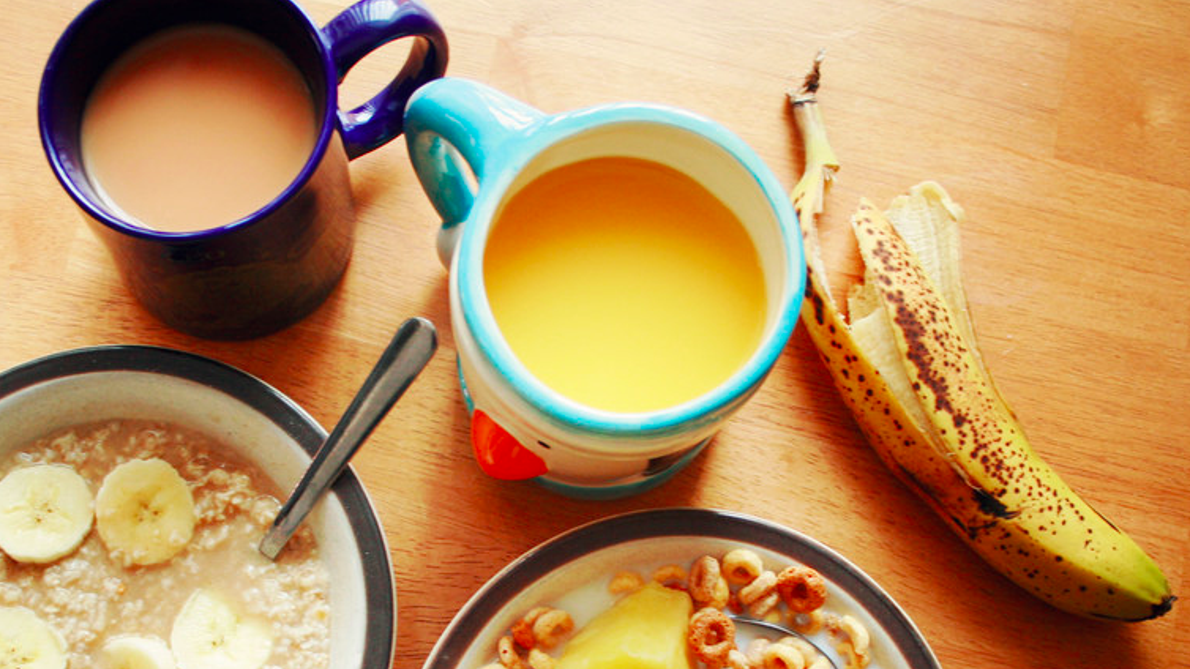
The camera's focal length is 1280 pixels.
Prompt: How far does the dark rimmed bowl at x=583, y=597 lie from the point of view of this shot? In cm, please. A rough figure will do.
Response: 39

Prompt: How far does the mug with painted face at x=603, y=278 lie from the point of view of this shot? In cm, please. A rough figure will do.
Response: 33

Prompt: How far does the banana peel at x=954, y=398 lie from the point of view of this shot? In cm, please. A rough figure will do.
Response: 39

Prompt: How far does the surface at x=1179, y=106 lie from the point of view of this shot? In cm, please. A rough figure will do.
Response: 43

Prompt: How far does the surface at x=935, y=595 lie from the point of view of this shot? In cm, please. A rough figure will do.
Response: 41

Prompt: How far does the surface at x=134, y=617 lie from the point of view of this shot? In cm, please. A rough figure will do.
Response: 39

